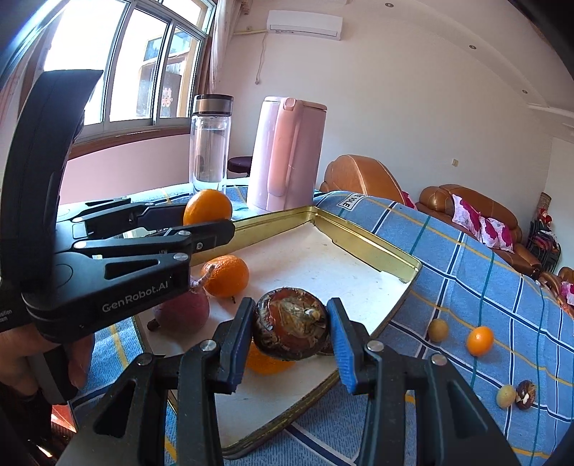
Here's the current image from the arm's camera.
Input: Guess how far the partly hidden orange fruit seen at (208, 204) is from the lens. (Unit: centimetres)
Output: 14.9 cm or so.
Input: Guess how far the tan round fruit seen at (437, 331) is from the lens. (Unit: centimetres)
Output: 18.6 cm or so.
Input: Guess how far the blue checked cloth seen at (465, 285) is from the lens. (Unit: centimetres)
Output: 27.0 cm or so.
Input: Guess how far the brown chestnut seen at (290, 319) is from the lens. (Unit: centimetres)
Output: 10.0 cm or so.
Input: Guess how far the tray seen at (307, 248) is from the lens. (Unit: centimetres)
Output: 31.5 cm or so.
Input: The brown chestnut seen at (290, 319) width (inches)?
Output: Around 1.5 in across.
